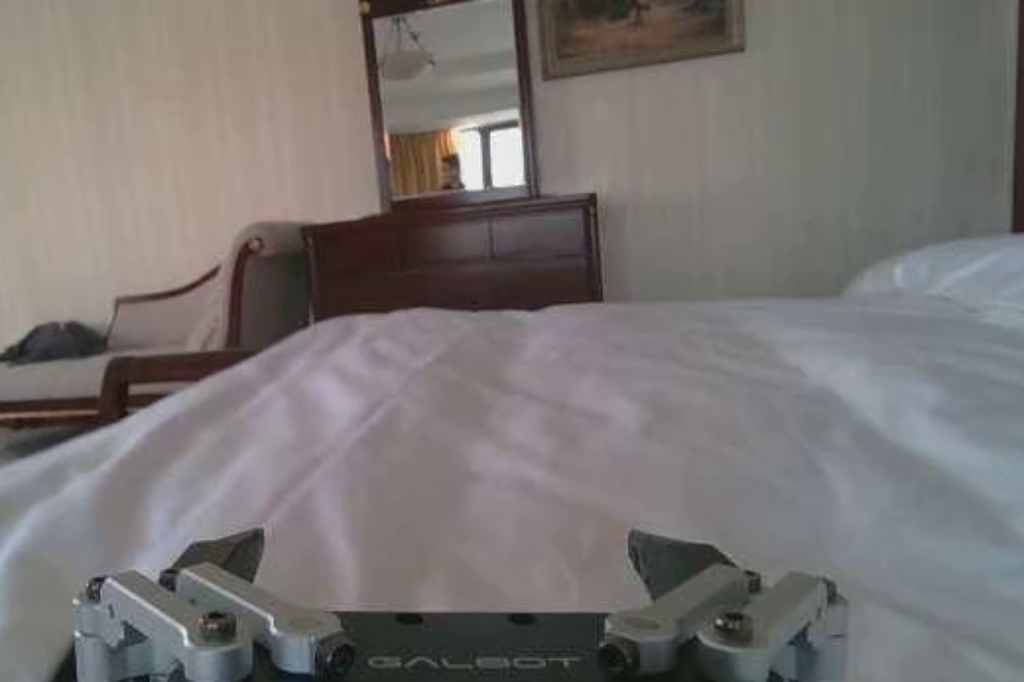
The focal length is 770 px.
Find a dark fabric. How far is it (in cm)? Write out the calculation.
Position in the image: (54, 341)
Edge pixels: (9, 346), (103, 336)
Apparent size = sqrt((103 - 9)**2 + (346 - 336)**2) = 95 px
Physical size ~ 43.2 cm
Depth = focal length * physical size / apparent size = 770 * 43.2 / 95 = 350.1 cm
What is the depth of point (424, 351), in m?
0.976
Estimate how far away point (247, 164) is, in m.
3.644
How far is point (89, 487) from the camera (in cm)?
55.3
